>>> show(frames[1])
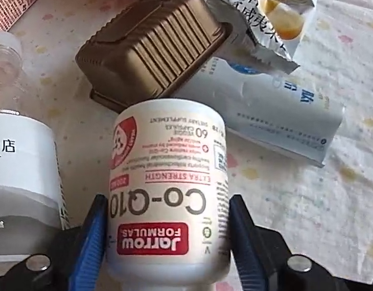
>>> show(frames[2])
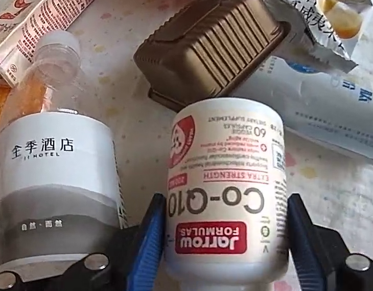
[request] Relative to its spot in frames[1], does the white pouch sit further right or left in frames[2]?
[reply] right
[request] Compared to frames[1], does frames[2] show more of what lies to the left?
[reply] yes
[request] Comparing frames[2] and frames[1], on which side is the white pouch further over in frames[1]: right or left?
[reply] left
